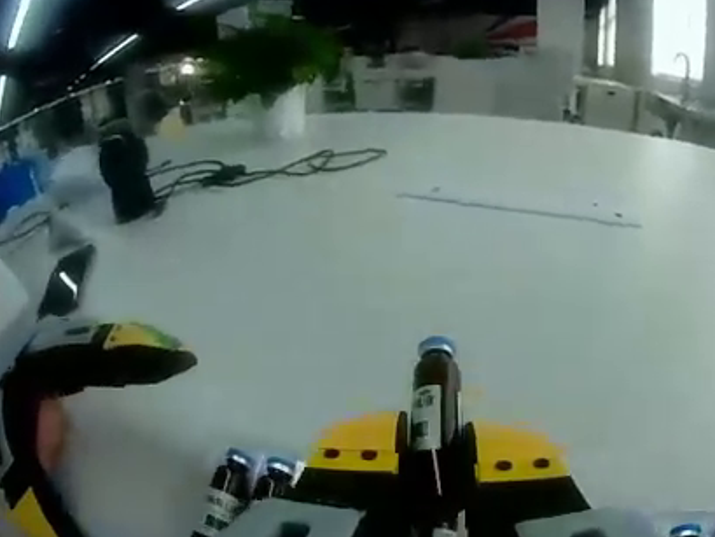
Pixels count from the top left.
### If I'm looking through this camera, how far away is the point at [432, 457]?
92mm.

### Tell me how far into the scene the point at [481, 189] sits, measured from the camera.
446mm.

### Work out whether the point at [514, 417] or the point at [535, 130] is the more distant one.
The point at [535, 130].

### For the log: distance between the point at [432, 457] and the point at [495, 123]?
890mm.

### So which is further, the point at [324, 53] or the point at [579, 226]?
The point at [324, 53].

### How far off is the point at [481, 189] from the point at [535, 130]?
429mm.

### I want to know how far the point at [495, 123] is from the camera.
815mm.

